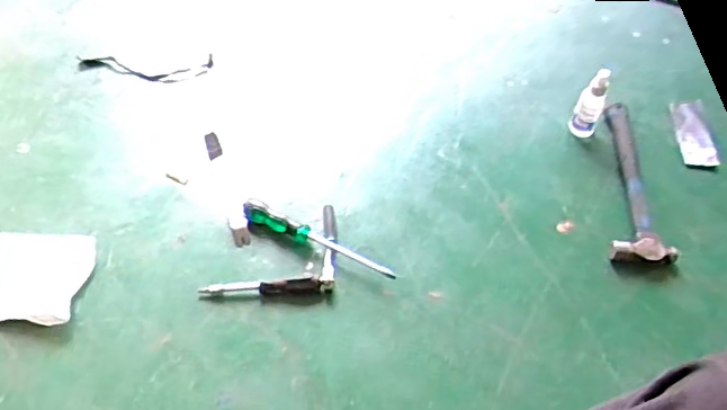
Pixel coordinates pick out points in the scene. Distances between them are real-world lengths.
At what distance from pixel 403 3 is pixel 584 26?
37.7 cm

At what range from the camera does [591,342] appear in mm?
927

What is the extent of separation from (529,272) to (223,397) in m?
0.480

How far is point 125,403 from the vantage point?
0.853m

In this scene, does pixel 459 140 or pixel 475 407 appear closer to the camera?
pixel 475 407

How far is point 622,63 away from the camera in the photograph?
4.061 feet

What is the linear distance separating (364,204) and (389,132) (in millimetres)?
173

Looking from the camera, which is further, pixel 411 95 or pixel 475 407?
pixel 411 95

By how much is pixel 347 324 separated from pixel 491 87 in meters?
0.528

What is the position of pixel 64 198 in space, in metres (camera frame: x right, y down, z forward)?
(-0.466, -0.010, 1.025)

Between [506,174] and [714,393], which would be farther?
[506,174]

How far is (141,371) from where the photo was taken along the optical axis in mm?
881

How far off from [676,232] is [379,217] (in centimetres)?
47.1

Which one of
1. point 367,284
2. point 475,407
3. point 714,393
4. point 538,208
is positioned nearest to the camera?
point 714,393

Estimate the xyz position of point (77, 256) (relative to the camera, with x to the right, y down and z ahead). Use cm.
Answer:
(-42.0, 7.5, 96.4)

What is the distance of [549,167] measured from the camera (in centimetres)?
111.9

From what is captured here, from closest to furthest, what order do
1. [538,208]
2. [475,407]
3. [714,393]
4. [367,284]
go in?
[714,393], [475,407], [367,284], [538,208]

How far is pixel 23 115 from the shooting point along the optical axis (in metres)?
1.109

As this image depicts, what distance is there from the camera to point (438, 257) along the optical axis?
3.298 ft

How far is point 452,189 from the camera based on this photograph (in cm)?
107.2

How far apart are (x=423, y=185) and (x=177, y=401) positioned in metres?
0.501

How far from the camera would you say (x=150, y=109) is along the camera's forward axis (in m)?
1.145

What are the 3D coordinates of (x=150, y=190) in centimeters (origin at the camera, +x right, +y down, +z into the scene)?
(-33.8, -2.2, 104.0)
